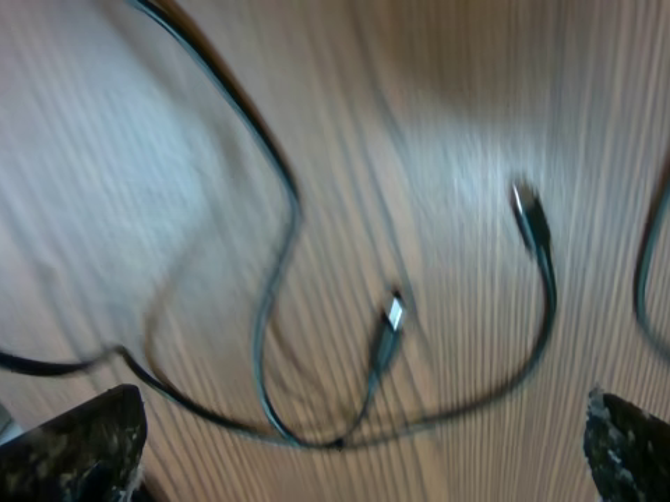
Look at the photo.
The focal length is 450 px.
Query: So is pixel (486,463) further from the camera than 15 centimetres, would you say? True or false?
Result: true
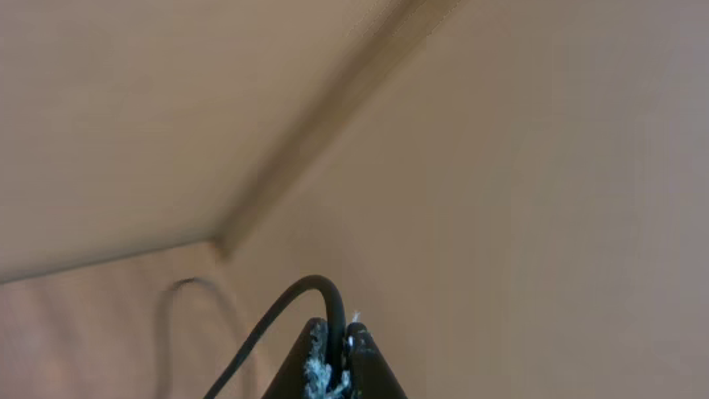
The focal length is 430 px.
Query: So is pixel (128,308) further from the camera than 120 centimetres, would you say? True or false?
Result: false
